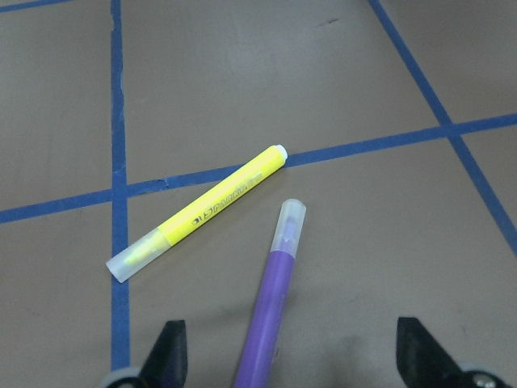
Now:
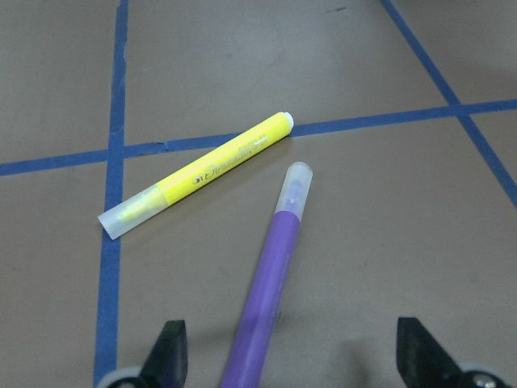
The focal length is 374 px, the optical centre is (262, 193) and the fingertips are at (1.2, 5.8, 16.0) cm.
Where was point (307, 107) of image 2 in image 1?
[300, 134]
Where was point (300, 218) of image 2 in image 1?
[294, 256]
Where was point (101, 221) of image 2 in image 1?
[109, 267]
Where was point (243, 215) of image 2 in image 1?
[241, 252]
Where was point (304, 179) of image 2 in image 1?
[298, 216]
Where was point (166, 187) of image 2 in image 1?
[167, 231]
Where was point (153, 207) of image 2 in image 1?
[157, 249]
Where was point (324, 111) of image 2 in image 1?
[317, 139]
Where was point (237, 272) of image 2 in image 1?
[237, 310]
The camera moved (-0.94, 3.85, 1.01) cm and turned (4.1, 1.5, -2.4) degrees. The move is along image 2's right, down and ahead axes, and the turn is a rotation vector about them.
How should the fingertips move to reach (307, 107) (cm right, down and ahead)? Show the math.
Same point in image 1: (300, 134)
Lens distortion: small
Without the rotation = (300, 134) rotated by (-4.1, -1.5, 2.4) degrees = (292, 163)
Parallax in y = 163 - 107 = 56 px
Pixels from centre = 163 - 193 = -30 px
Depth = (focal length · move down - pixels from centre · move ahead) / parallax = (374 · 3.85 - (-30) · 1.01) / 56 = (1439.9 - (-30.3)) / 56 = 1470.2 / 56 = 26.3 cm
Right of the camera = (x - centre x) · depth / focal length = (307 - 262) · 26.3 / 374 = 3.2 cm
Down from the camera = (y - centre y) · depth / focal length = (107 - 193) · 26.3 / 374 = -6.0 cm
From the fingertips = (right, down, depth) - fingertips = (3.2, -6.0, 26.3) - (1.2, 5.8, 16.0) = (2.0, -11.8, 10.3) cm
Would closing now pinch that exact spot? no
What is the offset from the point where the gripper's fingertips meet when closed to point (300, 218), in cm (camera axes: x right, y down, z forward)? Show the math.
Same point in image 1: (294, 256)
Lens distortion: small
Without the rotation = (294, 256) rotated by (-4.1, -1.5, 2.4) degrees = (281, 285)
Parallax in y = 285 - 218 = 67 px
Pixels from centre = 285 - 193 = 92 px
Depth = (focal length · move down - pixels from centre · move ahead) / parallax = (374 · 3.85 - 92 · 1.01) / 67 = (1439.9 - 92.92) / 67 = 1346.98 / 67 = 20.1 cm
Right of the camera = (x - centre x) · depth / focal length = (300 - 262) · 20.1 / 374 = 2.0 cm
Down from the camera = (y - centre y) · depth / focal length = (218 - 193) · 20.1 / 374 = 1.3 cm
From the fingertips = (right, down, depth) - fingertips = (2.0, 1.3, 20.1) - (1.2, 5.8, 16.0) = (0.8, -4.5, 4.1) cm
Would closing now pinch that exact spot? no
